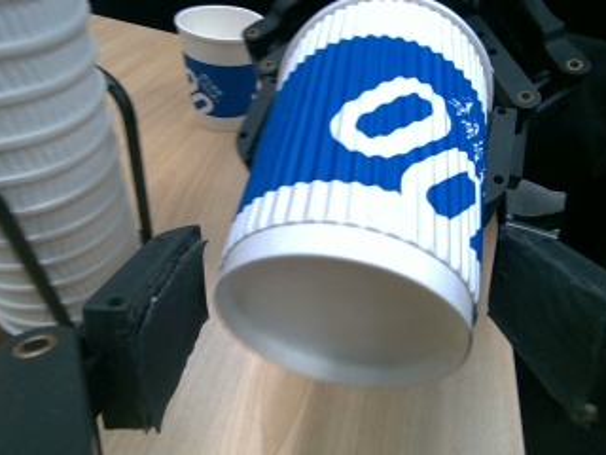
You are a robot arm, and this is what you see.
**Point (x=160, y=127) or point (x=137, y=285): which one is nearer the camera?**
point (x=137, y=285)

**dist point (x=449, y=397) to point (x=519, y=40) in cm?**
18.3

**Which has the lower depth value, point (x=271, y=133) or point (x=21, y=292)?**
point (x=271, y=133)

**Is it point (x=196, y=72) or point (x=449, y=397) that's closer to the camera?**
point (x=449, y=397)

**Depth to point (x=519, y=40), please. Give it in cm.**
15.9

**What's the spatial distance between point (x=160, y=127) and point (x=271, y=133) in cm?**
32.9

